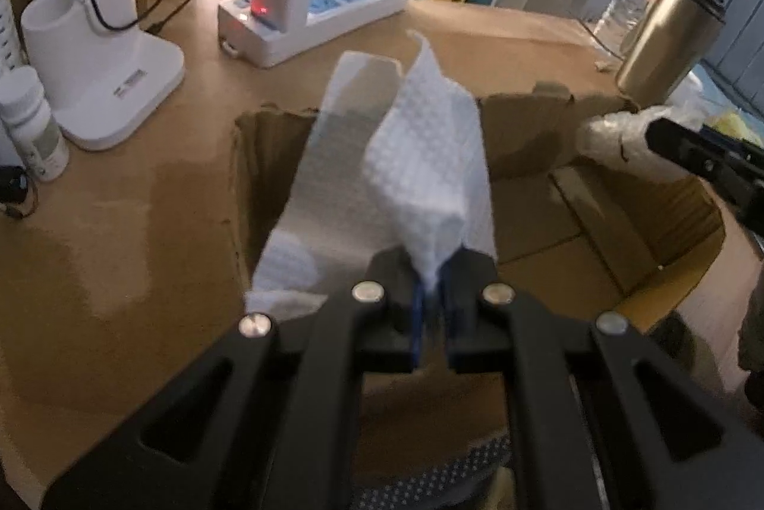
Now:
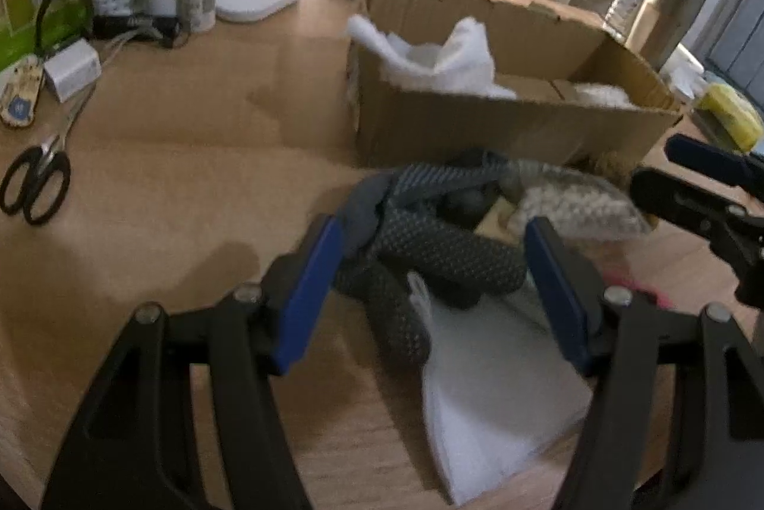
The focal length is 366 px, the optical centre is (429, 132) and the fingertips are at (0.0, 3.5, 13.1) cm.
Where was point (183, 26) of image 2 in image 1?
[29, 177]
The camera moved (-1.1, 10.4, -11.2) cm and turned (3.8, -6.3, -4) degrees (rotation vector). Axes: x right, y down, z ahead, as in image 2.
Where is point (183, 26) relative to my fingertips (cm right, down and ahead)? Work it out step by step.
In image 1: (29, 177)
Lens distortion: too large to triangulate
Estimated depth ≈ 24.3 cm
Right of the camera ≈ -20.3 cm
Down from the camera ≈ -8.7 cm
From the fingertips = (right, down, depth) - fingertips = (-20.3, -8.7, 24.3) - (0.0, 3.5, 13.1) = (-20.3, -12.2, 11.2) cm
Would the fingertips close on that exact spot? no
